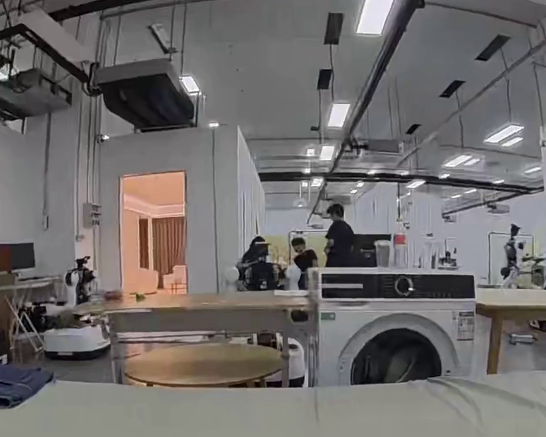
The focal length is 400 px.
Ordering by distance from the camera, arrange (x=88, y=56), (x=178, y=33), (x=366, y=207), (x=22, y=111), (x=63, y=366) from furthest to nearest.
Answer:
1. (x=366, y=207)
2. (x=178, y=33)
3. (x=22, y=111)
4. (x=88, y=56)
5. (x=63, y=366)

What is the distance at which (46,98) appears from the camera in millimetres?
5267

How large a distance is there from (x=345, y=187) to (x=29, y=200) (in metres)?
5.991

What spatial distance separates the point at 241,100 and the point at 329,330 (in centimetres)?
864.3

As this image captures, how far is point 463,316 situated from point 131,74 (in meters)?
5.045

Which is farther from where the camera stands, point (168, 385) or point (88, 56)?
point (88, 56)

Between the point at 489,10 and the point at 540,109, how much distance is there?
1945 mm

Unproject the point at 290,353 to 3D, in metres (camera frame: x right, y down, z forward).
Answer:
(0.081, 0.594, 1.707)

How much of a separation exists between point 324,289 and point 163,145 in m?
5.736

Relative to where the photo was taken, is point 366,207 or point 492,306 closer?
point 492,306

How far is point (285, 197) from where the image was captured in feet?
28.742

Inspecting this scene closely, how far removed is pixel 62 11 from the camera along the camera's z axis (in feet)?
12.175

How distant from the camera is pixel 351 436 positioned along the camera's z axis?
611 millimetres

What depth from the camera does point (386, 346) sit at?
1333 millimetres

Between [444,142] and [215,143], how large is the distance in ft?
17.215

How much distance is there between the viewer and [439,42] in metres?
7.283

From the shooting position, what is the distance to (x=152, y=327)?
1462 mm

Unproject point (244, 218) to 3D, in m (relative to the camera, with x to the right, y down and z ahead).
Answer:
(-0.480, -0.007, 6.830)

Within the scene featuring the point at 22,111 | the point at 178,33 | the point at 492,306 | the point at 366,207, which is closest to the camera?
the point at 492,306

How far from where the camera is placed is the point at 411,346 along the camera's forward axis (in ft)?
4.362

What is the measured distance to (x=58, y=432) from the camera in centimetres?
60.3

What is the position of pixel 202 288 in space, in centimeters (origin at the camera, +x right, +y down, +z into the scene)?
(-111.2, 107.9, 622.0)

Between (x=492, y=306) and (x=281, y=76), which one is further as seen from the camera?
(x=281, y=76)
